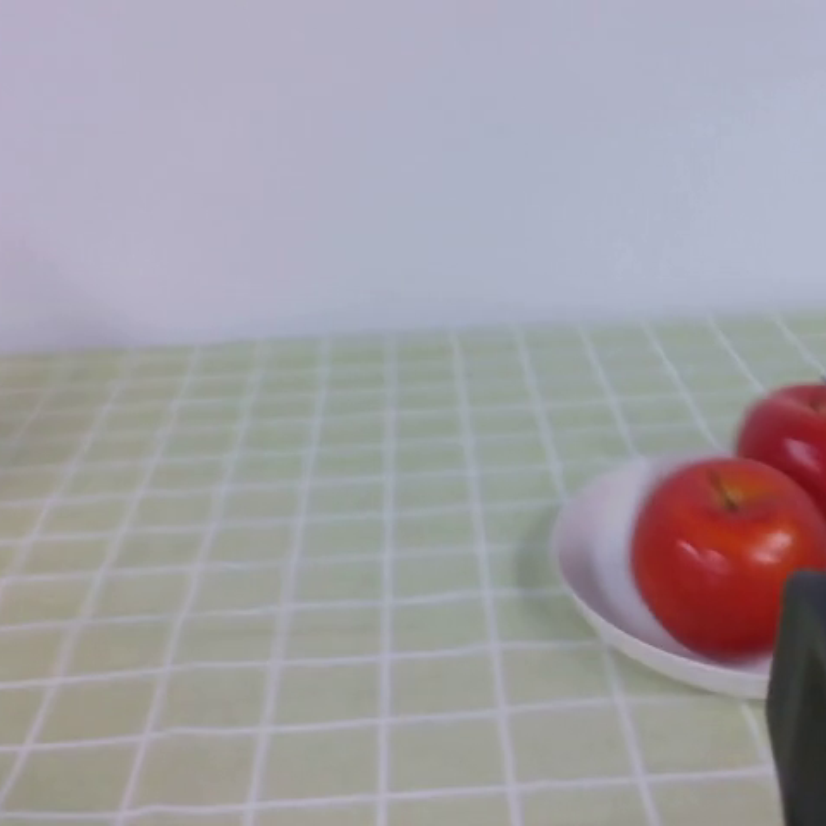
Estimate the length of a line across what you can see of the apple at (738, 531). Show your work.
Actual size ≈ 7.9 cm
Edge pixels: (665, 629), (782, 474)
Size in pixels = sqrt((782 - 665)^2 + (629 - 474)^2) = 194 px
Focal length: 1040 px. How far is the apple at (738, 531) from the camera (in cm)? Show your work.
Distance from the camera = focal length * actual size / size in pixels = 1040 * 7.9 / 194 = 42.4 cm
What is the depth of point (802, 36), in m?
0.670
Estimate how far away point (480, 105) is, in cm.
68.6
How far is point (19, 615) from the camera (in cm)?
48.3
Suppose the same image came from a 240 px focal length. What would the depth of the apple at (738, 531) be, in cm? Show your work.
Distance from the camera = focal length * actual size / size in pixels = 240 * 7.9 / 194 = 9.8 cm
